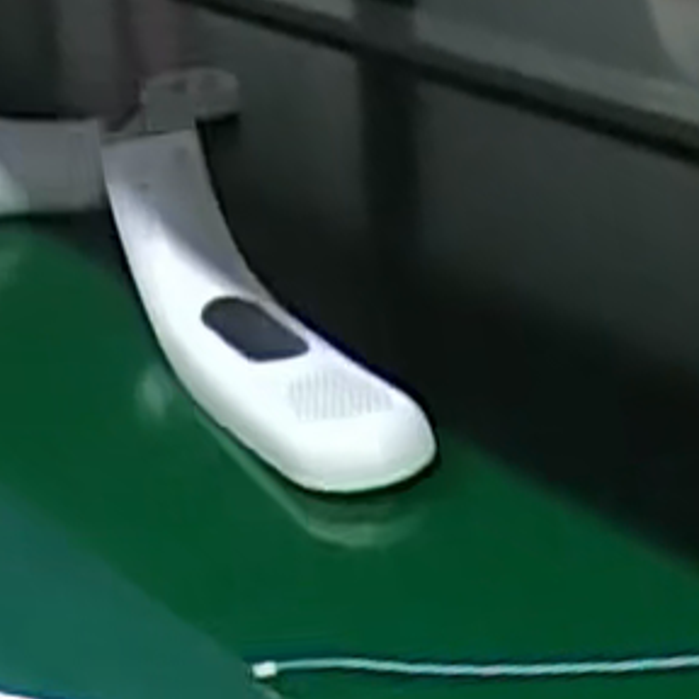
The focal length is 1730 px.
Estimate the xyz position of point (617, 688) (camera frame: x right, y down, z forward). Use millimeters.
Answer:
(76, 96, 485)

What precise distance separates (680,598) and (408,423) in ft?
0.378

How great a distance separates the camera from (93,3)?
1.511m

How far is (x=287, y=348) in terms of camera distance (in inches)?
24.91

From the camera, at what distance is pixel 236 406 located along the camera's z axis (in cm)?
61.8

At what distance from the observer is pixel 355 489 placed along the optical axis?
0.559 metres

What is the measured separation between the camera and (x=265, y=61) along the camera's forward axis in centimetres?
117.1

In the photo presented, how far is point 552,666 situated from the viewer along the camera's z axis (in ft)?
1.595

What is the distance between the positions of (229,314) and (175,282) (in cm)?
2.3

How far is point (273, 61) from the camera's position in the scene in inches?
45.65

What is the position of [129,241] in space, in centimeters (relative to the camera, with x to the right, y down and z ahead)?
(-8.3, -4.0, 66.1)

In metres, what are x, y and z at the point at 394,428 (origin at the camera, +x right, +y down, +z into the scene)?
(0.015, 0.026, 0.571)

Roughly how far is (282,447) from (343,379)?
0.133 ft

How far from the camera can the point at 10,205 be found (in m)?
0.798

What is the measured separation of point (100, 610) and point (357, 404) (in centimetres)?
12.3

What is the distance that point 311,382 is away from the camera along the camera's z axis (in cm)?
60.6
